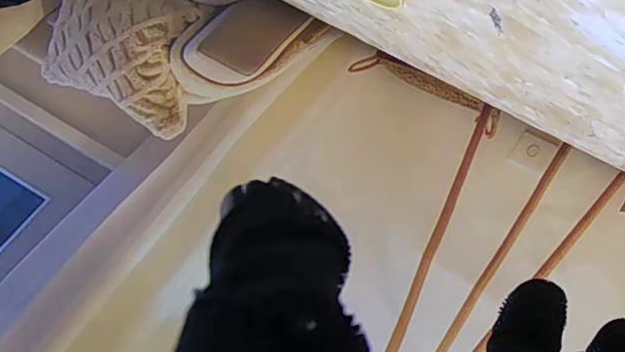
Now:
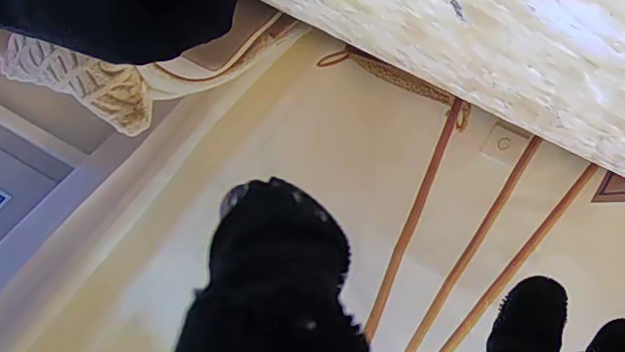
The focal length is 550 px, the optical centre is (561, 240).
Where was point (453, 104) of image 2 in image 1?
[482, 110]
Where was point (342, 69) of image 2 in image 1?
[372, 75]
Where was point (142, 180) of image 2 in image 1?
[176, 183]
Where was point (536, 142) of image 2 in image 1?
[565, 149]
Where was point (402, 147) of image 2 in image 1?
[431, 152]
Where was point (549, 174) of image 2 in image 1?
[578, 182]
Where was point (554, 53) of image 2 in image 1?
[593, 66]
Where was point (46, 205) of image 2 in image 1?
[84, 207]
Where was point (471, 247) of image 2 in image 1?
[499, 254]
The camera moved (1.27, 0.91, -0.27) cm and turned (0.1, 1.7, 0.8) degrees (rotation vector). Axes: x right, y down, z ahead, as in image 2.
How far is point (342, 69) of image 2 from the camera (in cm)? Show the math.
Match in image 1: (372, 75)
Lens distortion: small
Without the rotation = (372, 75) rotated by (-0.1, -1.7, -0.8) degrees = (351, 77)
Disparity in x = 351 − 342 = 9 px, too small to triangulate
Depth by eye ≈ 65.0 cm
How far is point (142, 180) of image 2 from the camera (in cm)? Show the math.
Match in image 1: (176, 183)
Lens distortion: small
Without the rotation = (176, 183) rotated by (-0.1, -1.7, -0.8) degrees = (150, 188)
Disparity in x = 150 − 142 = 8 px, too small to triangulate
Depth by eye ≈ 59.2 cm
